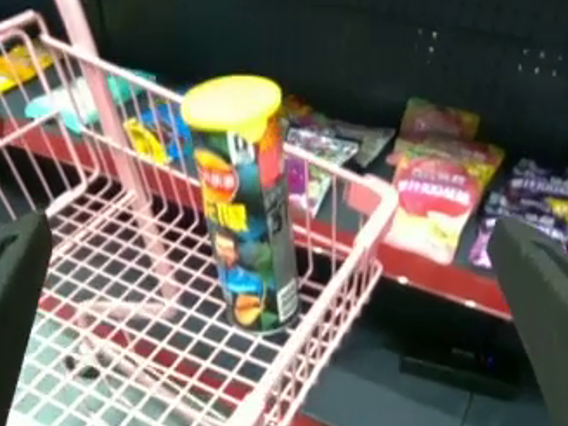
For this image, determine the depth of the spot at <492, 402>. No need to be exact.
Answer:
about 99 cm
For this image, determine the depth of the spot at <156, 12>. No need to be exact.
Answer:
about 101 cm
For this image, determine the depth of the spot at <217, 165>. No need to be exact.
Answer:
about 38 cm
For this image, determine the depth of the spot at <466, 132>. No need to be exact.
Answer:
about 90 cm
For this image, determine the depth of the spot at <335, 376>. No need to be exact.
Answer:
about 101 cm
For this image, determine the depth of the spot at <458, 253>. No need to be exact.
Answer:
about 71 cm
